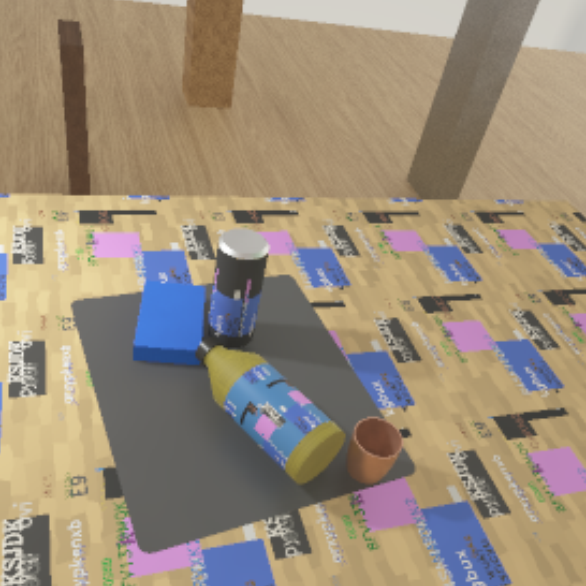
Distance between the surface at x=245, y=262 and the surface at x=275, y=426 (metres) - 0.170 metres
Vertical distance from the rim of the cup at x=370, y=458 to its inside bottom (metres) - 0.042 metres
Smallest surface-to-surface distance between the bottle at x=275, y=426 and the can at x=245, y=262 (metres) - 0.026 metres
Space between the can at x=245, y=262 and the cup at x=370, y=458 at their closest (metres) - 0.175 metres
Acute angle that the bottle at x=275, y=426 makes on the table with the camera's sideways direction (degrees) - 47°
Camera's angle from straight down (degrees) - 52°
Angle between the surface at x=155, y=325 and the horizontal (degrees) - 0°
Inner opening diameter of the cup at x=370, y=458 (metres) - 0.046 metres
